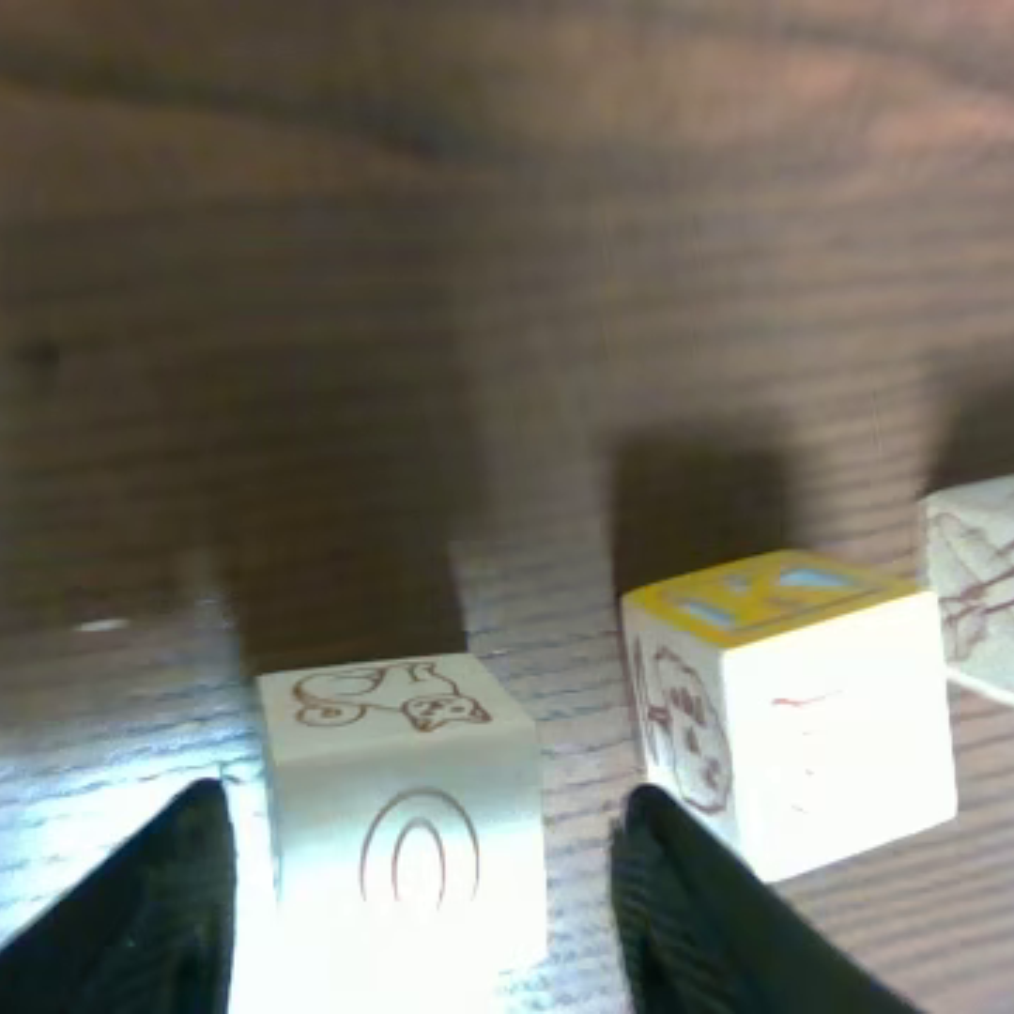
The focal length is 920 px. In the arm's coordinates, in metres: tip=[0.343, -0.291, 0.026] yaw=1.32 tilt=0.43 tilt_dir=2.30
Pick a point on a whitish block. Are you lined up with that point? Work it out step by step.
Whitish block: pixel (404, 742)
Where the gripper would land: (407, 814)
Offset right in the picture ≈ -0.001 m
Offset up in the picture ≈ 0.008 m
Picture right, in the arm's axes = (cos(yaw), sin(yaw)) = (cos(1.32), sin(1.32)) = (0.248, 0.969)
Picture up, in the arm's axes = (-sin(yaw), cos(yaw)) = (-0.969, 0.248)
Move = offset right × picture right + offset up × picture up = -0.001 × (0.248, 0.969) + 0.008 × (-0.969, 0.248) = (-0.008, 0.001) m
Target = tip + move = (0.343, -0.291) + (-0.008, 0.001) = (0.335, -0.290) m
Distance to move = √((-0.008)² + 0.001²) = 0.008 m
Lined up (within 0.02 m)? 0.008 < 0.02, so yes
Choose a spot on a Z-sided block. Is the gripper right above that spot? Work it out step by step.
Z-sided block: pixel (787, 666)
Where the gripper would land: (407, 814)
Offset right in the picture ≈ 0.045 m
Offset up in the picture ≈ 0.015 m
Picture right, in the arm's axes = (cos(yaw), sin(yaw)) = (cos(1.32), sin(1.32)) = (0.248, 0.969)
Picture up, in the arm's axes = (-sin(yaw), cos(yaw)) = (-0.969, 0.248)
Move = offset right × picture right + offset up × picture up = 0.045 × (0.248, 0.969) + 0.015 × (-0.969, 0.248) = (-0.003, 0.047) m
Target = tip + move = (0.343, -0.291) + (-0.003, 0.047) = (0.340, -0.244) m
Distance to move = √((-0.003)² + 0.047²) = 0.047 m
Lined up (within 0.02 m)? 0.047 ≥ 0.02, so no
